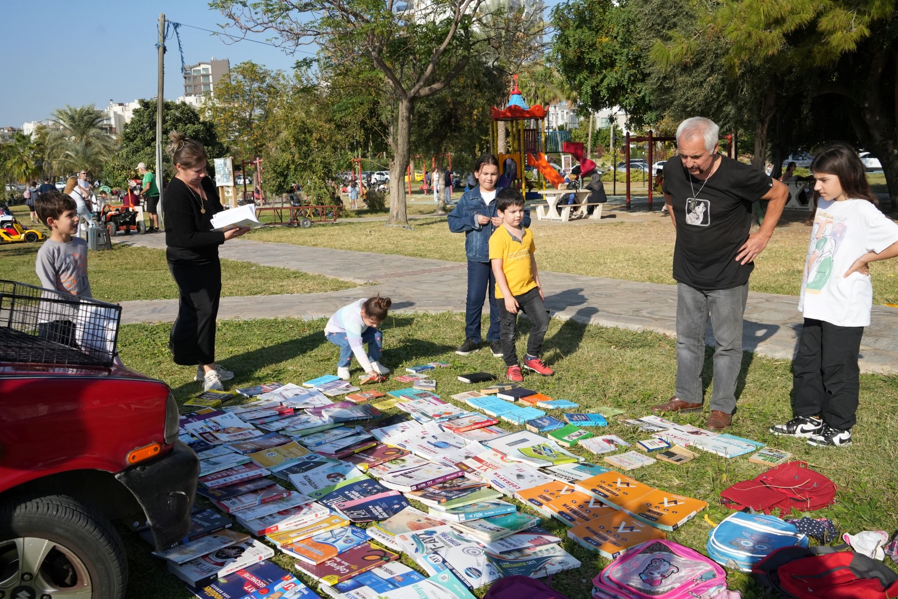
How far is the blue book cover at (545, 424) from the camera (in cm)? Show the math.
Edges: (527, 429), (562, 420)
Physical span ≈ 24.8 cm
Span in the image = √((562 − 527)² + (429 − 420)²) = 36 px
Focal length ≈ 720 px
Distance = focal length × physical span ÷ span in the image = 720 × 24.8 ÷ 36 = 496.0 cm
